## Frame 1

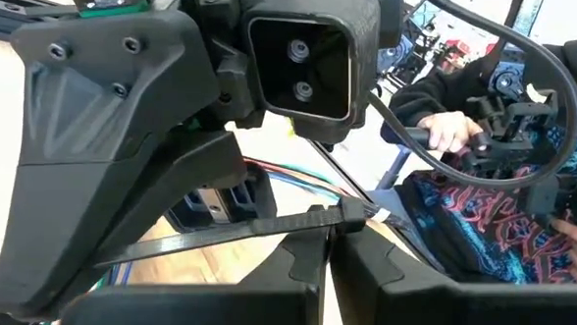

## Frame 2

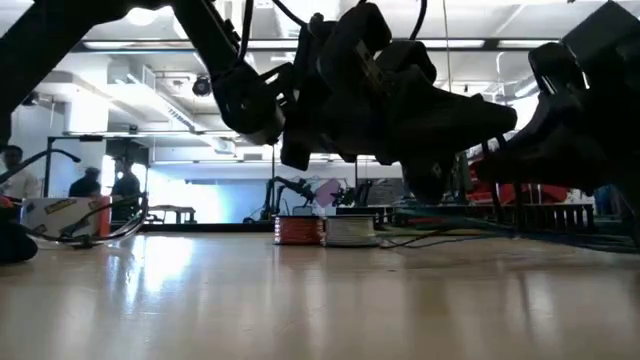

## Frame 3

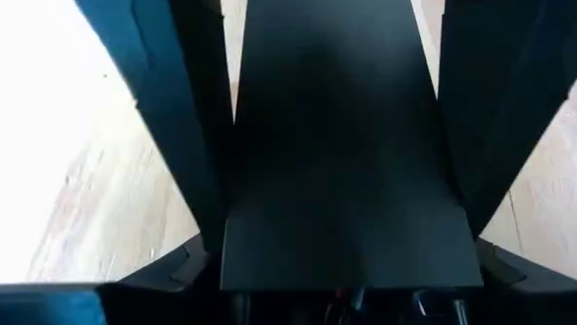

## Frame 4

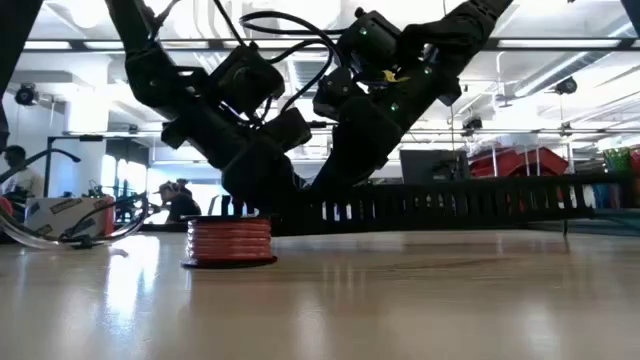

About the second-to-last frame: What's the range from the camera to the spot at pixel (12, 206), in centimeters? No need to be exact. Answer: 14 cm
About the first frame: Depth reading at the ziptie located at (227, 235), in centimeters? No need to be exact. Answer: 9 cm
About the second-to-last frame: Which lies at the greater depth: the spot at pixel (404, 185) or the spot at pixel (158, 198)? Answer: the spot at pixel (158, 198)
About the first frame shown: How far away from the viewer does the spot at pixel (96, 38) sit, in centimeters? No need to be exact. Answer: 10 cm
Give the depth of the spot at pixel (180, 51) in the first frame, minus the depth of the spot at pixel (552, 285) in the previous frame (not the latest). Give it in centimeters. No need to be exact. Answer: 4 cm
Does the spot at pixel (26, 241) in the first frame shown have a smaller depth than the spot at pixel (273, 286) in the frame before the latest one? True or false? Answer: false
